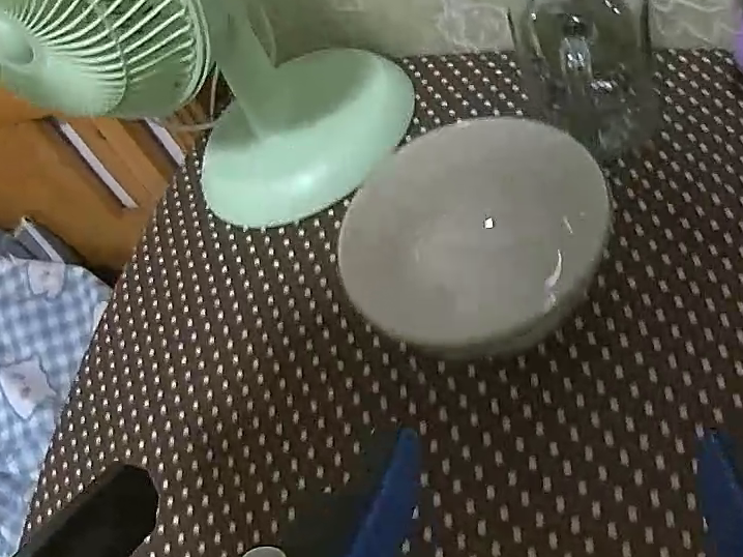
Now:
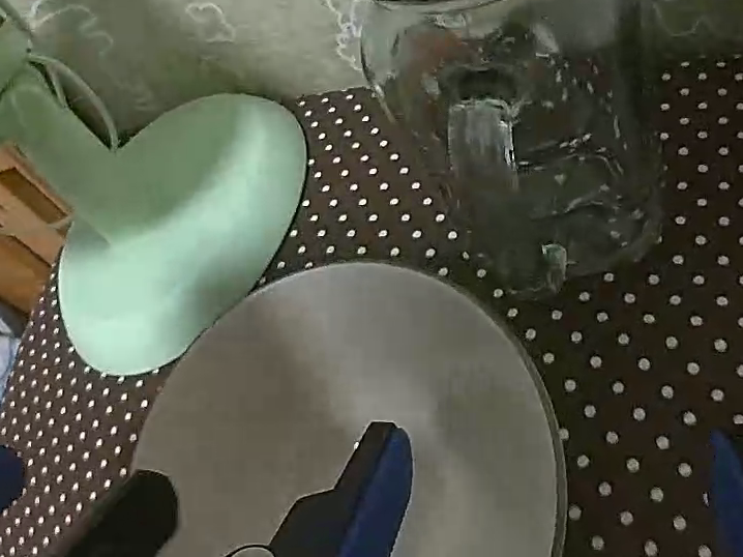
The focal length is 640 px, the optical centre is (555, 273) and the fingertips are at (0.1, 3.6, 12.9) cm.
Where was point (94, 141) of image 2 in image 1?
[265, 59]
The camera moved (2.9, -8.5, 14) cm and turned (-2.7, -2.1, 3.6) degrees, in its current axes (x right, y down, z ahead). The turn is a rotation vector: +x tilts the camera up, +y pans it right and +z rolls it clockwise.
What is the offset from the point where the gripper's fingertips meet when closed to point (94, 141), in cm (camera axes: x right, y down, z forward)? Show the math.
Match in image 1: (265, 59)
Lens distortion: too large to triangulate
Depth ≈ 23.7 cm
Right of the camera ≈ -21.5 cm
Down from the camera ≈ -6.2 cm
Offset = (right, down, depth) - fingertips = (-21.5, -6.2, 23.7) - (0.1, 3.6, 12.9) = (-21.6, -9.8, 10.8) cm
Would closing now pinch that exact spot? no
